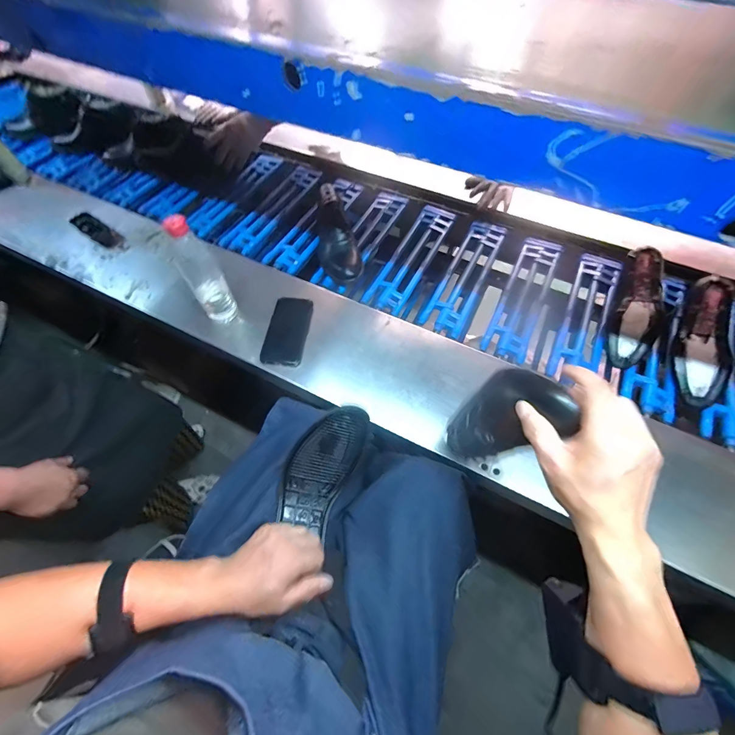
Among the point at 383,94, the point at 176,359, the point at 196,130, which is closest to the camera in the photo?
the point at 383,94

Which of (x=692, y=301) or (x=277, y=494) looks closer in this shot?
(x=277, y=494)

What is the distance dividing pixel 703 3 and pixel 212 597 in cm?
107.4

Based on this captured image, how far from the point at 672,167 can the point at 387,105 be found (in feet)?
0.964

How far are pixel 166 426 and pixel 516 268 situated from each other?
1060 mm

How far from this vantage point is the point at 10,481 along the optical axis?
510 millimetres

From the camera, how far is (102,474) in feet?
2.860

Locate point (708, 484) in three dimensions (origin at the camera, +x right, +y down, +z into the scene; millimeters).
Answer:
(573, 197, 576)

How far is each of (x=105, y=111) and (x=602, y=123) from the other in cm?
146.7

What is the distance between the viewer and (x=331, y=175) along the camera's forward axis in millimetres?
1166

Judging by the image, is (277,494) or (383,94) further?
(277,494)

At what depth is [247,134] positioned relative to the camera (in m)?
1.032

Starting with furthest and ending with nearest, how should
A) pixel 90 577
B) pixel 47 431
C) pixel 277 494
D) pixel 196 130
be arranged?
pixel 196 130 → pixel 47 431 → pixel 277 494 → pixel 90 577

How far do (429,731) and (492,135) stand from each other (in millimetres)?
655

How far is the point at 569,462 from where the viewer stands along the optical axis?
0.280m

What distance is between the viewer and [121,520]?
0.968 m

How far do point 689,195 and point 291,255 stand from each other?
2.542 feet

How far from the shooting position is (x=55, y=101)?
3.896 ft

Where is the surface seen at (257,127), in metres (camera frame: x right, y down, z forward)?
(-0.328, -0.713, 1.020)

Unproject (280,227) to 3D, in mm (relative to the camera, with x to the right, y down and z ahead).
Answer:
(-247, -397, 972)

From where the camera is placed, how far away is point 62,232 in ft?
2.989

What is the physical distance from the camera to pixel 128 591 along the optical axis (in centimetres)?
35.2

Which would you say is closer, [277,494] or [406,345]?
[277,494]
